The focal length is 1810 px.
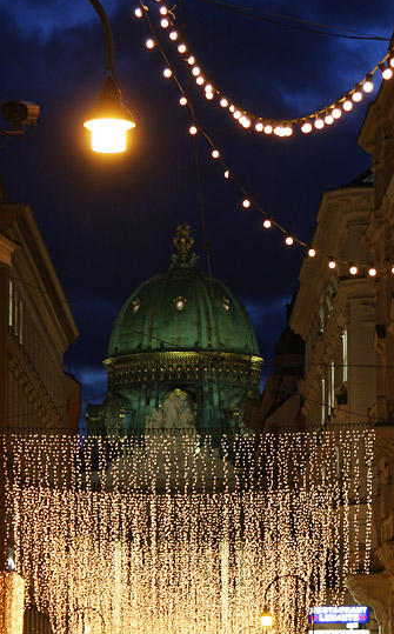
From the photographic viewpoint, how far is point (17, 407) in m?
69.7

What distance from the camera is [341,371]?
219 ft

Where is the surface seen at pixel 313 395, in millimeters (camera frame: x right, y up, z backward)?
(5148, -3485, -79993)

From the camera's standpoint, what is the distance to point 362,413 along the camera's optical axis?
62.7 meters

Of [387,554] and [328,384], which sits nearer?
[387,554]

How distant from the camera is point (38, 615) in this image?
7733cm

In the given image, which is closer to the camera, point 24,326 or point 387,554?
point 387,554

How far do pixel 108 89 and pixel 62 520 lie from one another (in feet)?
204

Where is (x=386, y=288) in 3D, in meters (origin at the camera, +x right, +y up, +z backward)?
(5.93, 0.88, -56.78)

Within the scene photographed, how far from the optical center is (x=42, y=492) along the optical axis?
211ft

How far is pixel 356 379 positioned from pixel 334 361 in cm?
564

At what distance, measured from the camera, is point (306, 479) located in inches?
3120

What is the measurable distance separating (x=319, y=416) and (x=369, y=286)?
53.5 feet

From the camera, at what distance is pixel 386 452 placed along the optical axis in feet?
178

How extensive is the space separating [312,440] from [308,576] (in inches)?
236

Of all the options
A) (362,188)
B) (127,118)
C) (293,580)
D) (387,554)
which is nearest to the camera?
(127,118)

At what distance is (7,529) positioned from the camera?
208 feet

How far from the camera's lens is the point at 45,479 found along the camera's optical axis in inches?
2841

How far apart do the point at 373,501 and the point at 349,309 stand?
23.9ft

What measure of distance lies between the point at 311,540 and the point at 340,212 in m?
17.2

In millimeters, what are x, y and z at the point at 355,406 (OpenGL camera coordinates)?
(5540, -3120, -63157)

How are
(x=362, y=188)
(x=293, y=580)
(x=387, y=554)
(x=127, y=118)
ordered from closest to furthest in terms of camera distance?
(x=127, y=118), (x=387, y=554), (x=362, y=188), (x=293, y=580)
